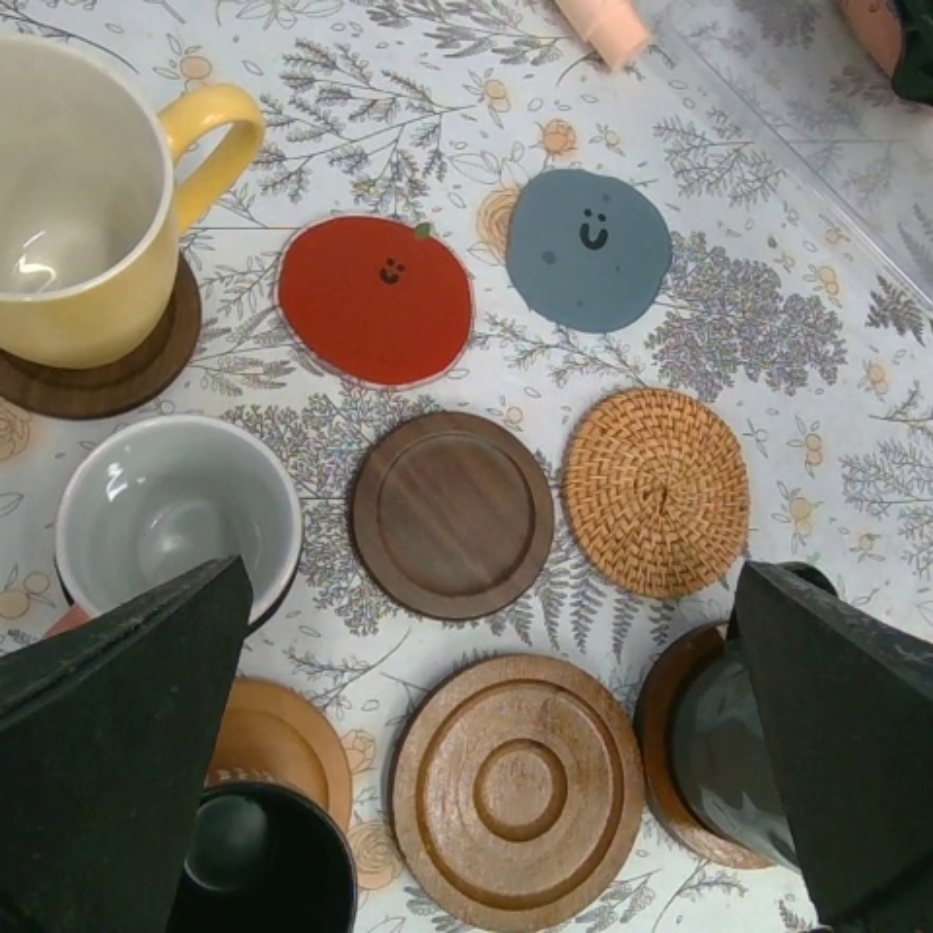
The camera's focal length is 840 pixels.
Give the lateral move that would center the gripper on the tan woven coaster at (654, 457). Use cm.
right: 7.4
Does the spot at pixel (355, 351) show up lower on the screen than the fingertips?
no
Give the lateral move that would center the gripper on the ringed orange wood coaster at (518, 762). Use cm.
right: 0.9
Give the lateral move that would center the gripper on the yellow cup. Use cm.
left: 17.1
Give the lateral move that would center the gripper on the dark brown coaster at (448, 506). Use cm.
left: 2.1
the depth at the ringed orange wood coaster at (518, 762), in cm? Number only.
34.9
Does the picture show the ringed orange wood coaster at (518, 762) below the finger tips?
yes
